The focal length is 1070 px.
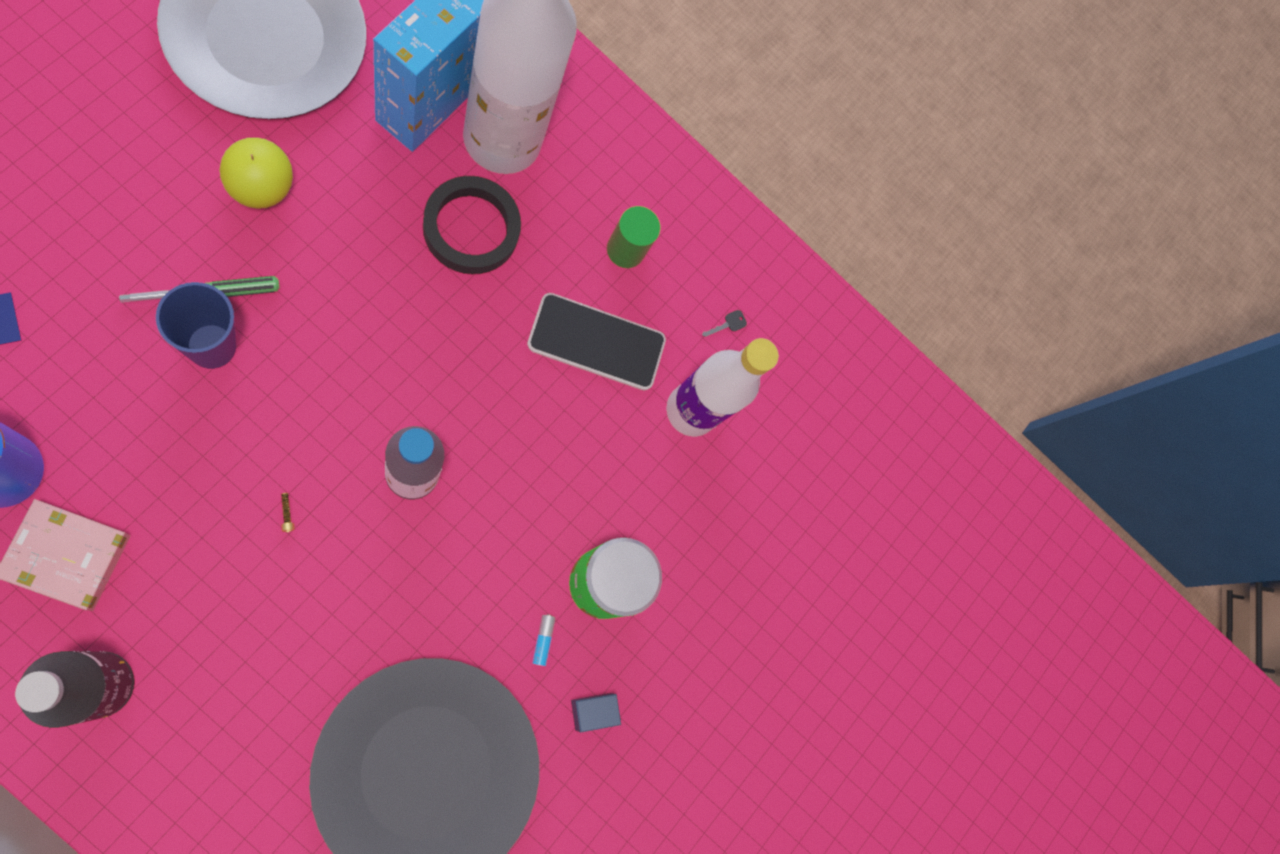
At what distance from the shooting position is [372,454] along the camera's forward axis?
1.100 meters

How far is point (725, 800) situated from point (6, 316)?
33.96 inches

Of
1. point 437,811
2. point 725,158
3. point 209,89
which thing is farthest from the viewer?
point 725,158

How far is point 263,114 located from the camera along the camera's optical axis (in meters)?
1.127

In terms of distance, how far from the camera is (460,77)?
3.706 ft

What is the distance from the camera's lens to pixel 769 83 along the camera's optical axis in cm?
213.6

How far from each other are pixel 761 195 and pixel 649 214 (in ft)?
3.237

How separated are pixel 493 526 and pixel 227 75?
1.824 ft

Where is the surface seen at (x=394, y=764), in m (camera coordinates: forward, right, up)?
(1.041, -0.238, -0.327)

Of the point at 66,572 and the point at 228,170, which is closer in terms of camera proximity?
the point at 66,572

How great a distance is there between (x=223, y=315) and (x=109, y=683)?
1.169ft

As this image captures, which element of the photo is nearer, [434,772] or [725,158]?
[434,772]

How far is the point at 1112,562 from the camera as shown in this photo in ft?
4.163

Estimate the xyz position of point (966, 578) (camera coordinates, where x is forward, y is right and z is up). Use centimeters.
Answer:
(122.2, 37.1, -17.2)

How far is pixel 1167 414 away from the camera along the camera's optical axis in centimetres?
176.5

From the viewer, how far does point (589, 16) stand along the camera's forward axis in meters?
2.075

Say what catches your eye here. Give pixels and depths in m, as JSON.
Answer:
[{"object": "box", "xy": [63, 555], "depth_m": 0.992}, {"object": "phone", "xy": [596, 341], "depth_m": 1.170}]

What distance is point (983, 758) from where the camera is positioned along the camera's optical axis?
118.3 centimetres
